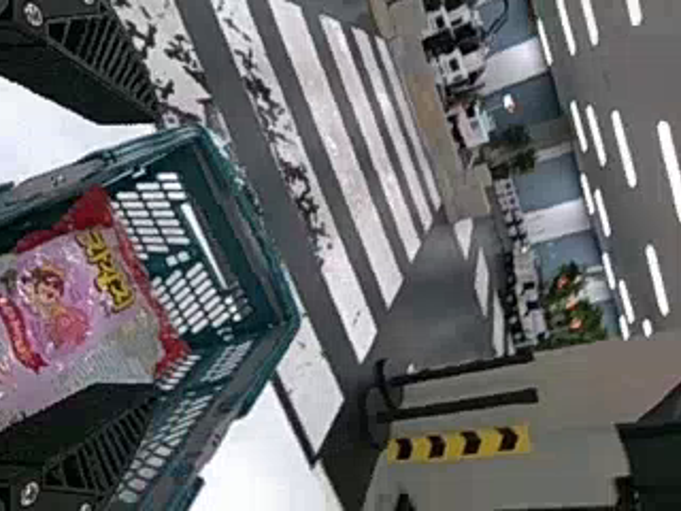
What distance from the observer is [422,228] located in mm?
4855

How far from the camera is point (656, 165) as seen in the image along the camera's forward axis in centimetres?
607.6

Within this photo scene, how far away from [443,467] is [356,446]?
553 mm

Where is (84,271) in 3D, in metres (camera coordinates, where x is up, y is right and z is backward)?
(-0.013, -0.200, -0.354)

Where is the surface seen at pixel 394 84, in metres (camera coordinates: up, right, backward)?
(2.078, 0.654, -5.585)

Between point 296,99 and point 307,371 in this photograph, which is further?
point 296,99

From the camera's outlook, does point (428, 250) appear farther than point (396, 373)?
Yes

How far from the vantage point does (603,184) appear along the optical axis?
10.219 metres

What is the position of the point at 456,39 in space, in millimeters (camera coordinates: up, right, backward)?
(3938, 2107, -8384)

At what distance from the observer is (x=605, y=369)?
2575 mm

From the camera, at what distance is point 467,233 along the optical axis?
7.662 meters

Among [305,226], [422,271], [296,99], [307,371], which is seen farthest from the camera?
[422,271]

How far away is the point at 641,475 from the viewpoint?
4.867ft

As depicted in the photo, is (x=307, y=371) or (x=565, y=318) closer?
(x=307, y=371)

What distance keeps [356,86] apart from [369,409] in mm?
2789

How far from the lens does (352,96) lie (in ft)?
12.749

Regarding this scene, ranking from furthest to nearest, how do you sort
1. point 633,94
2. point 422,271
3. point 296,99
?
point 633,94
point 422,271
point 296,99

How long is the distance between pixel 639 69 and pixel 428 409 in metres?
5.380

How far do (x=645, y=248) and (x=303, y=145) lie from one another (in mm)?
7554

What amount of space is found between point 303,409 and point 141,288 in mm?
1740

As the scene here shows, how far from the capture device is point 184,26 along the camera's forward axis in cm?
197.5

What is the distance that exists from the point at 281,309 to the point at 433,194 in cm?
571.2

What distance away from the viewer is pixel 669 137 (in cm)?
524.7
